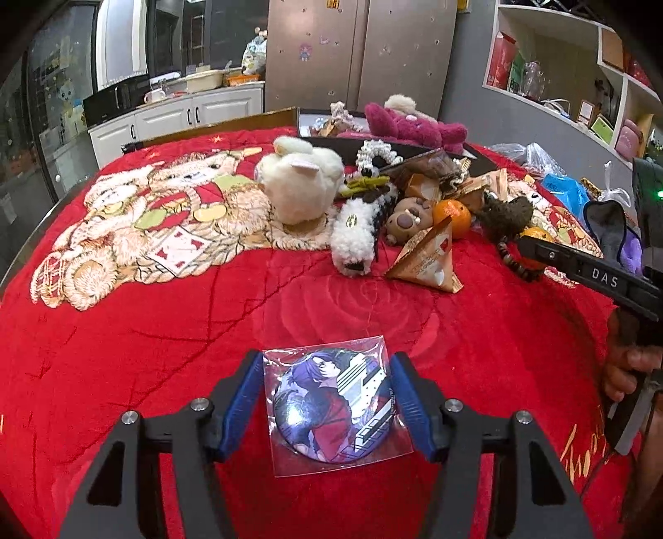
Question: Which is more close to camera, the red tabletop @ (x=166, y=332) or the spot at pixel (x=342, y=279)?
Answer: The red tabletop @ (x=166, y=332) is closer.

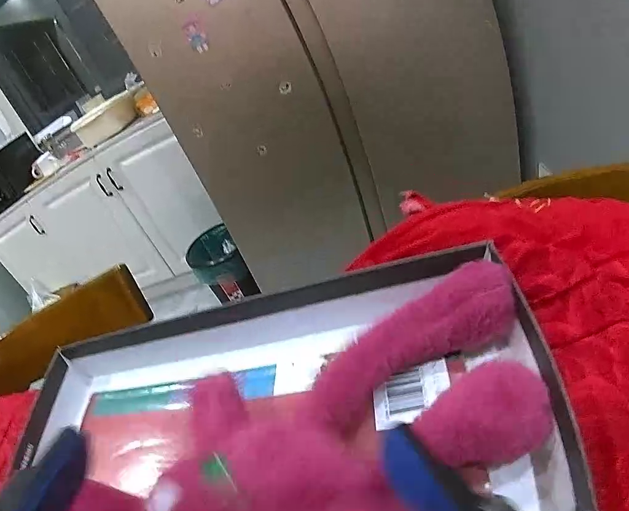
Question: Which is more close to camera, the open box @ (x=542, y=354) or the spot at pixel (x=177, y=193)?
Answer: The open box @ (x=542, y=354) is closer.

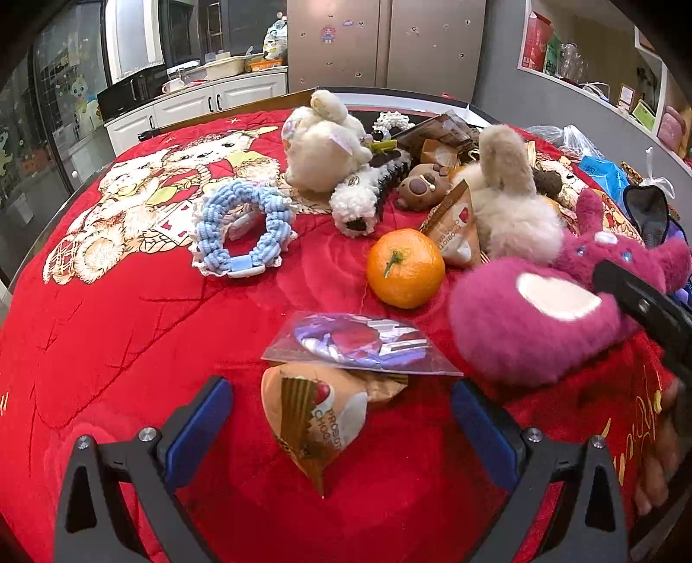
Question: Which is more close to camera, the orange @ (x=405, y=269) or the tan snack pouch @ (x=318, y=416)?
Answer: The tan snack pouch is closer.

